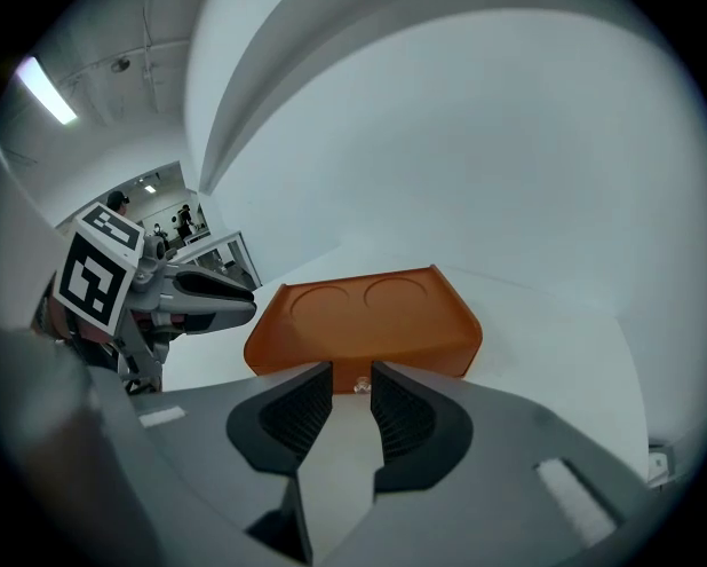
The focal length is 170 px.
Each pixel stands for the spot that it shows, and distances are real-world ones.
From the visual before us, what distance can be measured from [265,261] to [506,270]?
160.0 cm

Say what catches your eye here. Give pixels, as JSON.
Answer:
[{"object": "small pale knob", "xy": [362, 385]}]

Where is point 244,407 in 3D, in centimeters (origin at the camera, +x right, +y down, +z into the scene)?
(-3.7, 4.3, 4.6)

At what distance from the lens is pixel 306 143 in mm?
484

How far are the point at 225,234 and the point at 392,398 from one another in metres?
2.312

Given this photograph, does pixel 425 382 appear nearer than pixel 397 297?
Yes

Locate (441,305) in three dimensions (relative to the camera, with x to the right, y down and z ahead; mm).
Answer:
(100, 25, 185)

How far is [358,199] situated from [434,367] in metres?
0.464

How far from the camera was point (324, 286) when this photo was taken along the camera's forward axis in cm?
25.6

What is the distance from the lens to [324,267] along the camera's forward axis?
50.7 centimetres

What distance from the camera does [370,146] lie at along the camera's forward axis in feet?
1.186

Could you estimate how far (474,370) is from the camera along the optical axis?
0.175 metres

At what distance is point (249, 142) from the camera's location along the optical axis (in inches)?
28.39

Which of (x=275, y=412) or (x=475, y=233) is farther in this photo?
(x=475, y=233)

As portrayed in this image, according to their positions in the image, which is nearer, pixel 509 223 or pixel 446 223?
pixel 509 223

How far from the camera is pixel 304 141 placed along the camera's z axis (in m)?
0.483

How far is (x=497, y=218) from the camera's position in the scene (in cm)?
26.4

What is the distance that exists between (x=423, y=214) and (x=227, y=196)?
2042 millimetres
